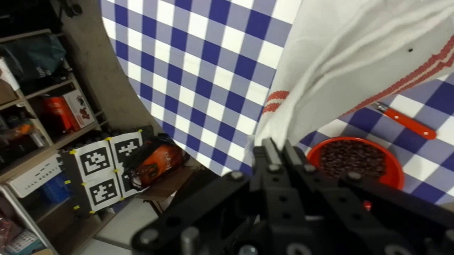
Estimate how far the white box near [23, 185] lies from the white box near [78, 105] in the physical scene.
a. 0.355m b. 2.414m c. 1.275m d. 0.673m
d
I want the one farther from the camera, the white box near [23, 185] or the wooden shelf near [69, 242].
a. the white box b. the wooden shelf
b
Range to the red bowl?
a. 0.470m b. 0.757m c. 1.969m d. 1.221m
a
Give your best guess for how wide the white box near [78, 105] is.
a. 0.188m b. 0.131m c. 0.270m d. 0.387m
b
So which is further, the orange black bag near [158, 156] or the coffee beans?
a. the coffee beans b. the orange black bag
b
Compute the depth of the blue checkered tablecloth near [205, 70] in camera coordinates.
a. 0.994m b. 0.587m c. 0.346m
b
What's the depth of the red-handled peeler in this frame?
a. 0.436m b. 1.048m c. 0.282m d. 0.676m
a
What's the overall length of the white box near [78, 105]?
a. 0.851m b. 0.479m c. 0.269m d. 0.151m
c
